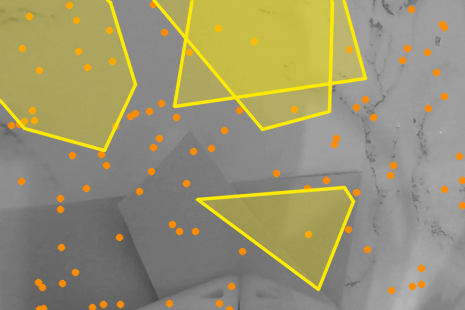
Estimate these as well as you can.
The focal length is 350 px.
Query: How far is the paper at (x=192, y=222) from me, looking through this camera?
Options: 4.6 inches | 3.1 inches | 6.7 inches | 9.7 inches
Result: 3.1 inches
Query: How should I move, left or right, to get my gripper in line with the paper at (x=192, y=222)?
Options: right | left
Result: left
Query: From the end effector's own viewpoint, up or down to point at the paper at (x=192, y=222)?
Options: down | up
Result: up
